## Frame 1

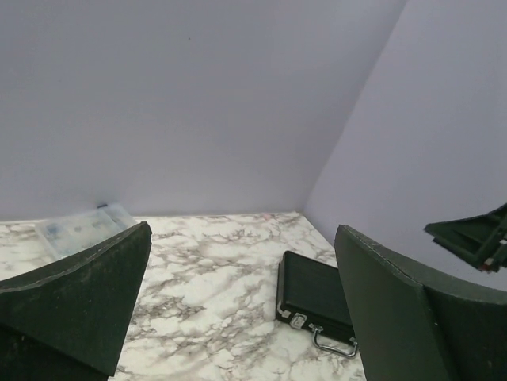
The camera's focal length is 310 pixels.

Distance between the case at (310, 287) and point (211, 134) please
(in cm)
approximately 47.8 centimetres
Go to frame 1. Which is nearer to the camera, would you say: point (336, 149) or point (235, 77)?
point (235, 77)
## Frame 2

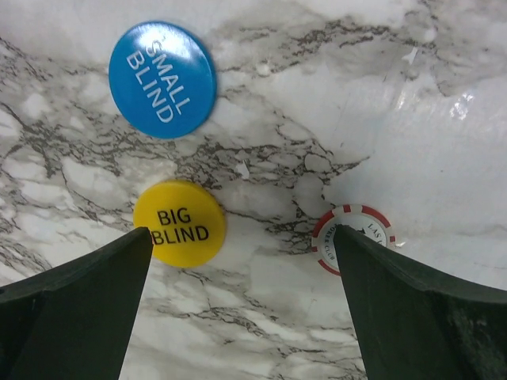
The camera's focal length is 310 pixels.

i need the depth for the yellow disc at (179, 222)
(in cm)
approximately 16.2 centimetres
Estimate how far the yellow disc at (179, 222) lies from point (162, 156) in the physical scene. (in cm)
approximately 3.5 centimetres
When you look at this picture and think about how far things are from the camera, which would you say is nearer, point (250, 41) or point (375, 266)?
point (375, 266)
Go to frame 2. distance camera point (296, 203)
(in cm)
approximately 15.4 centimetres
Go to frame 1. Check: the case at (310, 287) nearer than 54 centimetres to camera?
no
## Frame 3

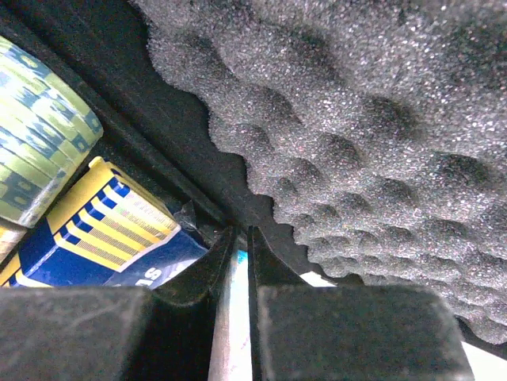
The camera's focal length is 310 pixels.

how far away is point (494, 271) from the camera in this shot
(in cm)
approximately 11.7 centimetres
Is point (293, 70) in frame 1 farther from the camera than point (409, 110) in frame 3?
yes
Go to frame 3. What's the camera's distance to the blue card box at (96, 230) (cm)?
approximately 10.5 centimetres
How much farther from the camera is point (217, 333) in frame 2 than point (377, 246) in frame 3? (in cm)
3.6 centimetres
